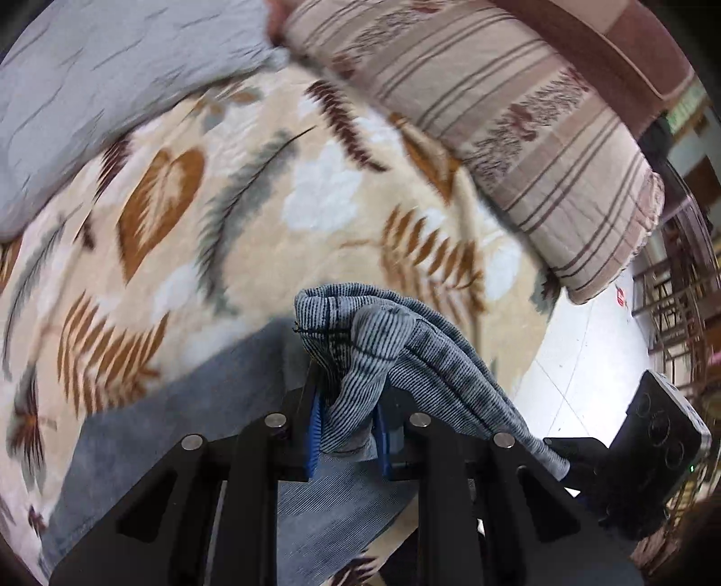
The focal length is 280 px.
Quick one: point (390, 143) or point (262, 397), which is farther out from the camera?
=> point (390, 143)
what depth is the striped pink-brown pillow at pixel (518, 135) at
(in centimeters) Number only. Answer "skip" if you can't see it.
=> 25.8
